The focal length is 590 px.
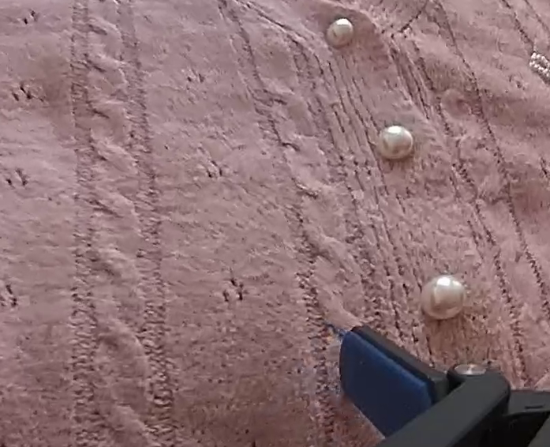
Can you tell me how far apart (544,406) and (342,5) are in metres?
0.21

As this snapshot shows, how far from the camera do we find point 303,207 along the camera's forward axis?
19.6 cm

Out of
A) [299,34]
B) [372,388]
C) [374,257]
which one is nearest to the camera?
[372,388]

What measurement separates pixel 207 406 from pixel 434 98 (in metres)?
0.15

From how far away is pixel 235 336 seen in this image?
166 mm

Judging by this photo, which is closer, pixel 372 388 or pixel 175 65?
pixel 372 388

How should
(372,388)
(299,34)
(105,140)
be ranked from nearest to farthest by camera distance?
(372,388) → (105,140) → (299,34)

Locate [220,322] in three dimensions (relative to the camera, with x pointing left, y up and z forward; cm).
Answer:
(1.5, -2.8, 16.8)

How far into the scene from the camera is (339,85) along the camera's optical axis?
23.4 centimetres

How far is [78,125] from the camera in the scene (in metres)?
0.21

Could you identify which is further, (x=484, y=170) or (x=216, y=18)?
(x=216, y=18)

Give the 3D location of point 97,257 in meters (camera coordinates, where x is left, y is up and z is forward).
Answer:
(0.054, -0.011, 0.175)

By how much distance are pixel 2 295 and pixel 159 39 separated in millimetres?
133

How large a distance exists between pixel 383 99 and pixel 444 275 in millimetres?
81

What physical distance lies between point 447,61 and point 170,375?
0.583 feet

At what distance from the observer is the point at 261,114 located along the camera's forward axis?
0.22m

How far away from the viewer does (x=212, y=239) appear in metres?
0.18

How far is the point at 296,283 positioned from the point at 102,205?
68mm

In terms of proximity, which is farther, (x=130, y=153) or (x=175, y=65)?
(x=175, y=65)

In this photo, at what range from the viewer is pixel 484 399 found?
9.0cm

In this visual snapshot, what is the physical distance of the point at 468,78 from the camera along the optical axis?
0.24 metres

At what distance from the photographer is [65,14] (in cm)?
24.7

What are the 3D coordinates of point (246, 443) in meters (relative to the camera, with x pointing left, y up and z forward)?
(0.006, -0.058, 0.150)
